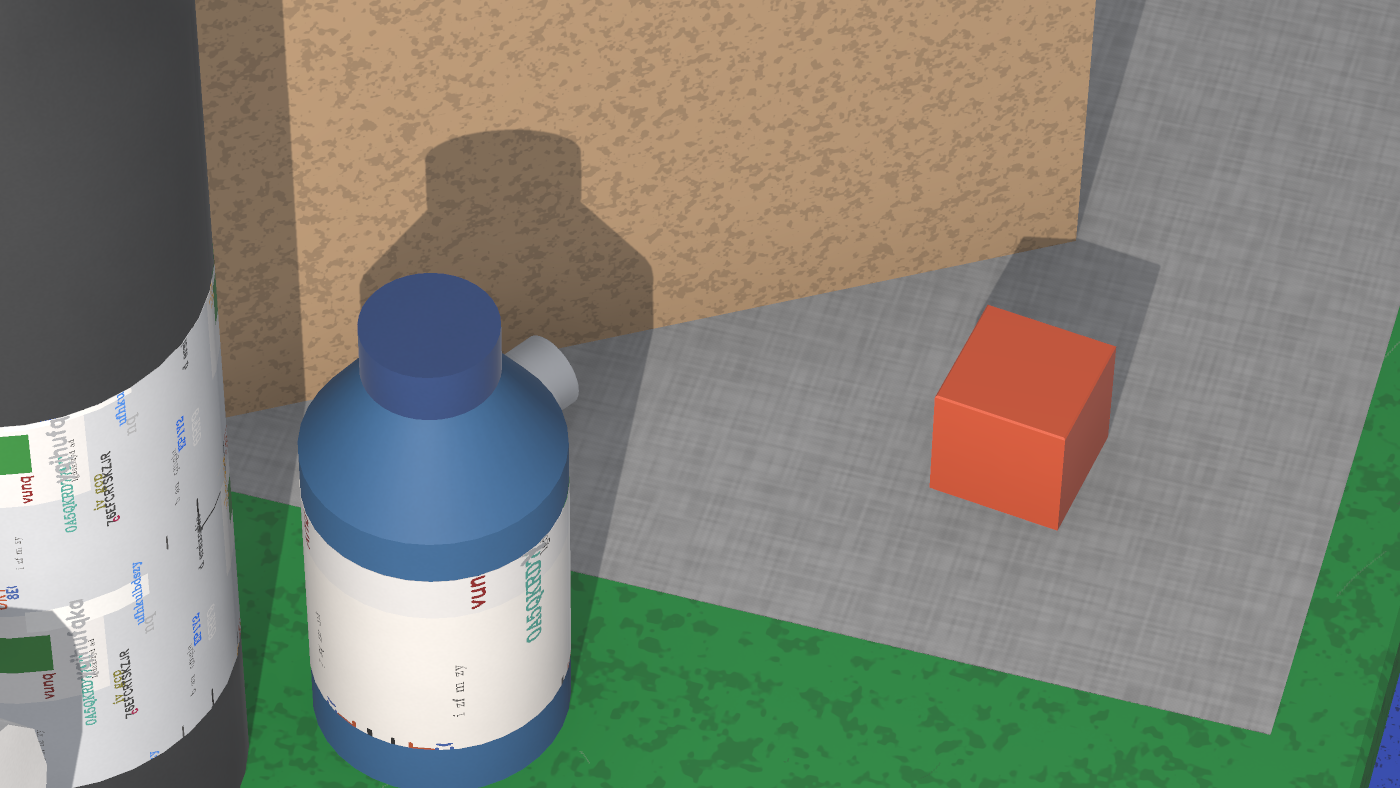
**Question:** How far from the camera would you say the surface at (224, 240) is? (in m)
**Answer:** 1.34 metres

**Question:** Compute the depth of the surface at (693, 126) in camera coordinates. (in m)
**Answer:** 1.36 metres

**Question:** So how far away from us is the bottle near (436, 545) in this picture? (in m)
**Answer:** 1.25 metres

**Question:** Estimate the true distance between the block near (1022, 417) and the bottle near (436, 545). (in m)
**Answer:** 0.16 metres

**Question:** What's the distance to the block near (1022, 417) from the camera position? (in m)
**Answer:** 1.34 metres

